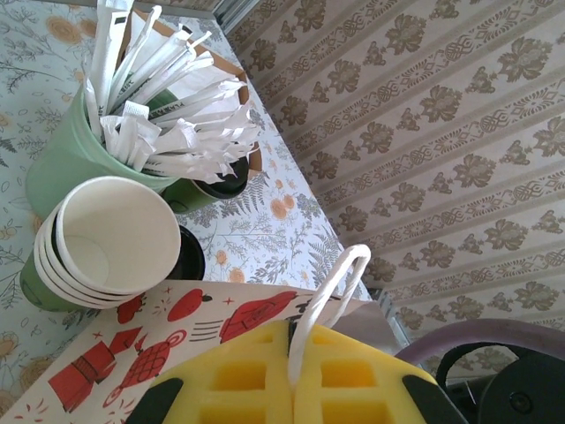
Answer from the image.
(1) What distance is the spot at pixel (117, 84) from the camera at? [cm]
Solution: 28.7 cm.
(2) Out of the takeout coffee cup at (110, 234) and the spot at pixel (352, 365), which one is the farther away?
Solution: The takeout coffee cup at (110, 234).
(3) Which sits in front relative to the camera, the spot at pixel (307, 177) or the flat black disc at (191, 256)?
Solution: The flat black disc at (191, 256).
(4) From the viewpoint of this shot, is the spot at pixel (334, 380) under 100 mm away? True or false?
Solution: True.
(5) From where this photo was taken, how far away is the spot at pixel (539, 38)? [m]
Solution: 0.530 m.
